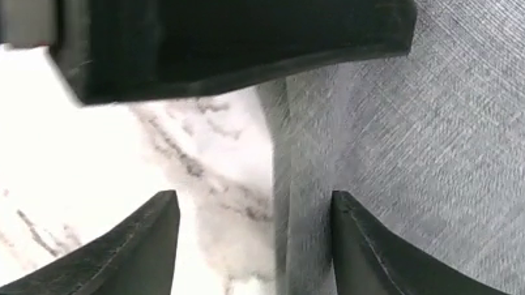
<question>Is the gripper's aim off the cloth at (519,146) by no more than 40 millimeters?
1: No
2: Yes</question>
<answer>1</answer>
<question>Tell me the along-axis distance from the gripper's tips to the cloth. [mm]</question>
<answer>17 millimeters</answer>
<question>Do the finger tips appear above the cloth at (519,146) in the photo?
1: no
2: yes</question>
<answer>1</answer>
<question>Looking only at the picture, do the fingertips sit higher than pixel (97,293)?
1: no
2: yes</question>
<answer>2</answer>
